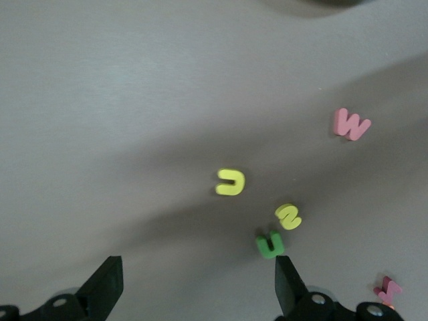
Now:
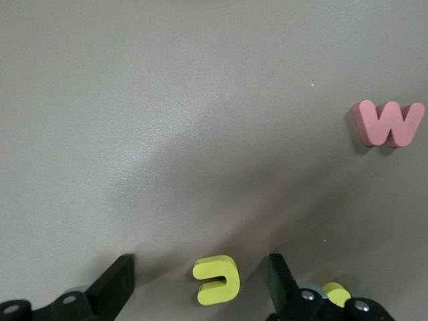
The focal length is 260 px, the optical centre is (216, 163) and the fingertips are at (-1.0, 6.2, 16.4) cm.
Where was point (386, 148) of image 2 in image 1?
[344, 139]
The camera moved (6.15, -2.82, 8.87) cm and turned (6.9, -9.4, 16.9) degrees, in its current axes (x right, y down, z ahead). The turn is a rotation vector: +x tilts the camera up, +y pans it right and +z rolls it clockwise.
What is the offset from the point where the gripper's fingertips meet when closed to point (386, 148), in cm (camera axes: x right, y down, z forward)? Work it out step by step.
In image 1: (344, 139)
Lens distortion: small
With the camera's turn undone = (344, 139) rotated by (-6.9, 9.4, -16.9) degrees = (390, 123)
Shift in y = 123 - 148 = -25 px
Pixels from centre = 123 - 163 = -40 px
Depth = (focal length × move down - pixels from centre × move ahead) / shift = (260 × (-2.82) - (-40) × 8.87) / (-25) = (-733.2 - (-354.8)) / (-25) = -378.4 / (-25) = 15.1 cm
Right of the camera = (x - centre x) × depth / focal length = (386 - 216) × 15.1 / 260 = 9.9 cm
Down from the camera = (y - centre y) × depth / focal length = (148 - 163) × 15.1 / 260 = -0.9 cm
From the fingertips = (right, down, depth) - fingertips = (9.9, -0.9, 15.1) - (-1.0, 6.2, 16.4) = (10.9, -7.1, -1.3) cm
Between the fingers? no
